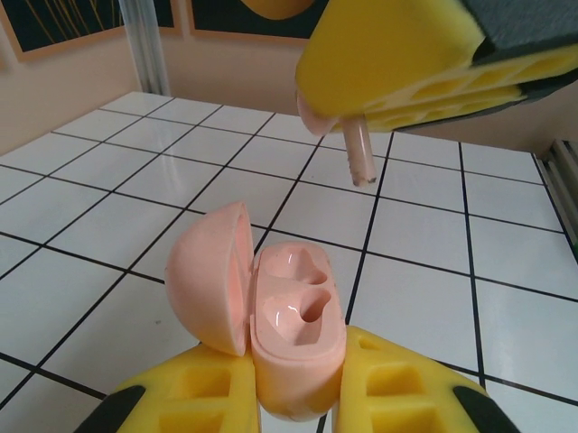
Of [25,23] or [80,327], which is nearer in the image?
[80,327]

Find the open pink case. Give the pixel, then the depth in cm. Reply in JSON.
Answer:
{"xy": [293, 338], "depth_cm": 7.8}

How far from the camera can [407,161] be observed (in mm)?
495

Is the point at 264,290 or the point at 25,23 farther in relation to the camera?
the point at 25,23

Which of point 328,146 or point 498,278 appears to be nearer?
point 498,278

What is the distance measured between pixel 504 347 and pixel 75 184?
1.562 ft

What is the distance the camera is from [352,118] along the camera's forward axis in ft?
0.29

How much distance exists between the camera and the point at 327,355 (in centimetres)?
6.9

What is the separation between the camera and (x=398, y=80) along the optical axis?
7.3 cm

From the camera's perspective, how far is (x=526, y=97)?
10.7 cm

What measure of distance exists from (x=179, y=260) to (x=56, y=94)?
612mm

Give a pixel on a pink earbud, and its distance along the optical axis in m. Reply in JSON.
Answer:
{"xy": [360, 153], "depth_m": 0.089}

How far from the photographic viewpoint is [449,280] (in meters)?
0.32

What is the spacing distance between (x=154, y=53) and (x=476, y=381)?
72.6cm

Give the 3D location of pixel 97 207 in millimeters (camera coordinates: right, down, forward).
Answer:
(-214, -13, 400)

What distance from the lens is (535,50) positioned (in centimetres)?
6.7

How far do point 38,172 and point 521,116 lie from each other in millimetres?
704

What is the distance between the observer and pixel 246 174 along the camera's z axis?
1.501 feet

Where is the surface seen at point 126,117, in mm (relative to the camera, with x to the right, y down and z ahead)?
(-267, -168, 591)
